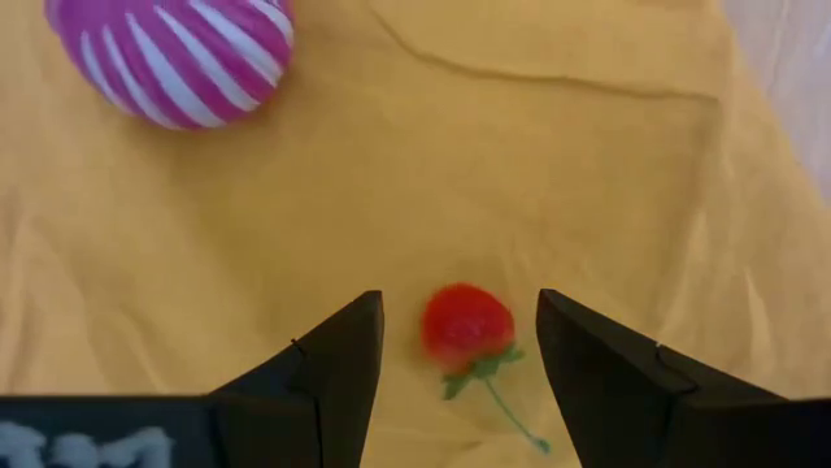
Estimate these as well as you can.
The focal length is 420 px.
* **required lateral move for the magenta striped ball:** left
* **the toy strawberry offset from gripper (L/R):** right 4 mm
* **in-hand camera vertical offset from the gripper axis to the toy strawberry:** down 15 mm
